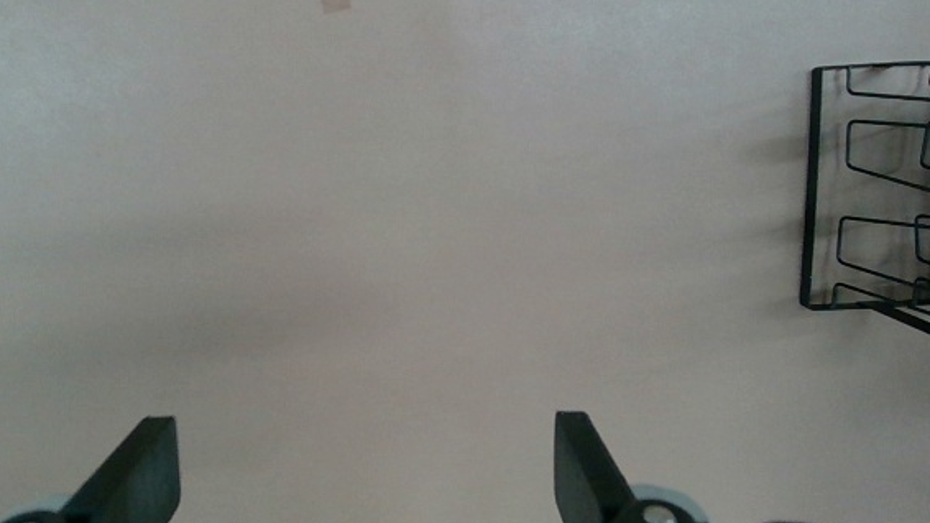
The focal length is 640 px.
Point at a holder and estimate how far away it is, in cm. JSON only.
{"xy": [865, 196], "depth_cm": 58.8}
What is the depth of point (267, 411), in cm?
60.7
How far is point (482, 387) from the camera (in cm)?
60.8
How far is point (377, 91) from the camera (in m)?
0.565
